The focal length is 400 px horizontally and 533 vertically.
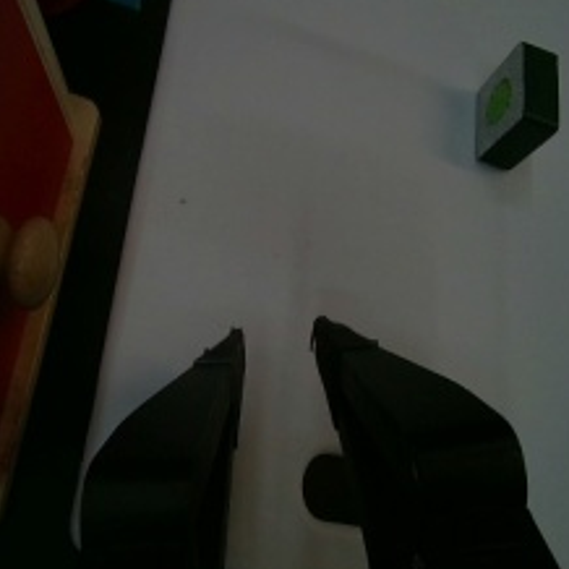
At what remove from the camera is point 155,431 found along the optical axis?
81 millimetres

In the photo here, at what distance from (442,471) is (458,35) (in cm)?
23.5

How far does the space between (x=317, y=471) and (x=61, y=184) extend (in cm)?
14.9

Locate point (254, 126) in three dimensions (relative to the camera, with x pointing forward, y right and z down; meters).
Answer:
(0.206, -0.015, -0.061)

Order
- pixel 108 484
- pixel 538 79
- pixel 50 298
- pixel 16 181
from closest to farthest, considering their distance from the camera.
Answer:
pixel 108 484
pixel 16 181
pixel 50 298
pixel 538 79

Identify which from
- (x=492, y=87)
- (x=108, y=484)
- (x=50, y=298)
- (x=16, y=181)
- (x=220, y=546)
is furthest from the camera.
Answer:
(x=492, y=87)

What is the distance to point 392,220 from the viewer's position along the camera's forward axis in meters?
0.212

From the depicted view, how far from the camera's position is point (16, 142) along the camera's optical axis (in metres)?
0.133

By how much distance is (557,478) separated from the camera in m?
0.205

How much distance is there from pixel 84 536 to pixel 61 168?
141mm

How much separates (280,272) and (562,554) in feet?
0.562

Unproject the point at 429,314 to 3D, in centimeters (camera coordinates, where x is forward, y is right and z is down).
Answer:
(20.7, 7.4, 1.1)

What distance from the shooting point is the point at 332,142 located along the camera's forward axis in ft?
0.700

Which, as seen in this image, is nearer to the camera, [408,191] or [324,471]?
[324,471]

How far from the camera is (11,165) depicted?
0.434 feet

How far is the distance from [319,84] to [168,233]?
102 mm

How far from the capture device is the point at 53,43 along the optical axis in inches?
7.68

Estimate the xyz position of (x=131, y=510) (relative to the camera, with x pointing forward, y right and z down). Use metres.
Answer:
(0.068, -0.026, 0.029)

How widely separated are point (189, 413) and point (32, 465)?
115mm

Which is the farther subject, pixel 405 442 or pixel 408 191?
pixel 408 191

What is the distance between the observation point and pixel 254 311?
0.188m

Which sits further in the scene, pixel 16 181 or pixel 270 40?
pixel 270 40

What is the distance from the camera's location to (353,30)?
9.04 inches
